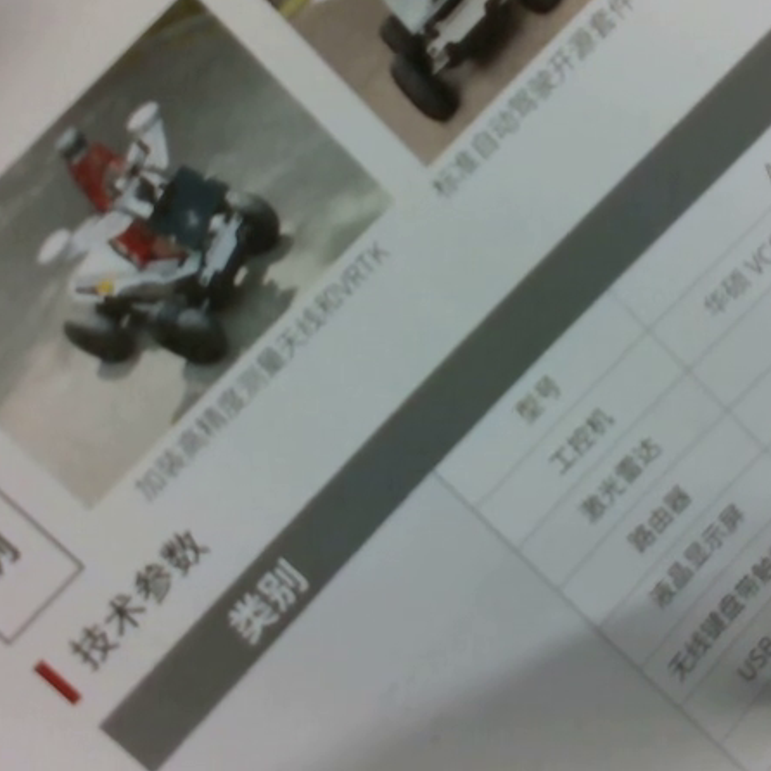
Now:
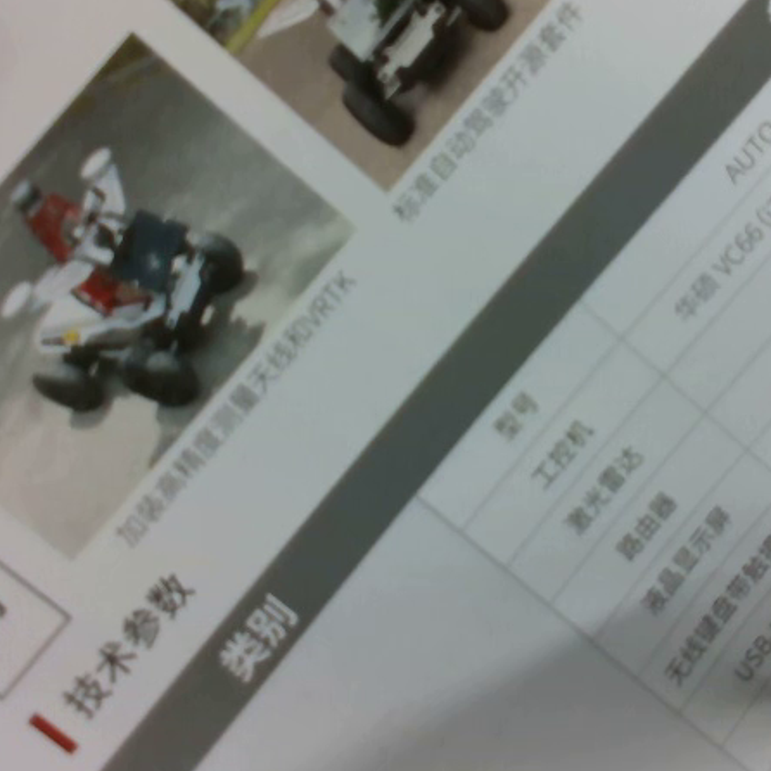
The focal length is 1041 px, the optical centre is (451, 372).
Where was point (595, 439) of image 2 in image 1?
[615, 428]
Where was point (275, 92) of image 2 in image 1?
[324, 59]
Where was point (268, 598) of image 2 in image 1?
[280, 563]
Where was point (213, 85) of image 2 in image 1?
[263, 47]
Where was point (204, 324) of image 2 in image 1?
[237, 284]
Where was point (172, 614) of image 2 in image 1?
[184, 571]
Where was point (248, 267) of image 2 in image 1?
[284, 230]
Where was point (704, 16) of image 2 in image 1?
[754, 15]
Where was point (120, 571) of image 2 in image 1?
[136, 523]
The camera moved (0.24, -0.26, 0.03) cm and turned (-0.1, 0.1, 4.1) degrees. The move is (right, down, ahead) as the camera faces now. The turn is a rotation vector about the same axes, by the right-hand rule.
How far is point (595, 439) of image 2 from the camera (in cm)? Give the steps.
Same point in image 1: (615, 428)
Lens distortion: small
Without the rotation = (615, 428) rotated by (0.1, -0.1, -4.1) degrees = (617, 414)
Disparity in y = 414 − 439 = -25 px
Pixels from centre = 414 − 372 = 42 px
Depth = (focal length × move down − pixels from centre × move ahead) ÷ disparity = (1041 × (-0.26) − 42 × 0.03) ÷ (-25) = (-270.66 − 1.26) ÷ (-25) = -271.92 ÷ (-25) = 10.9 cm
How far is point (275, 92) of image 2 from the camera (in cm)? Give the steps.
Same point in image 1: (324, 59)
Lens distortion: small
Without the rotation = (324, 59) rotated by (0.1, -0.1, -4.1) degrees = (300, 67)
Disparity in x = 300 − 275 = 25 px
Pixels from centre = 300 − 451 = -151 px
Depth = (focal length × move right − pixels from centre × move ahead) ÷ disparity = (1041 × 0.24 − (-151) × 0.03) ÷ 25 = (249.84 − (-4.53)) ÷ 25 = 254.37 ÷ 25 = 10.2 cm
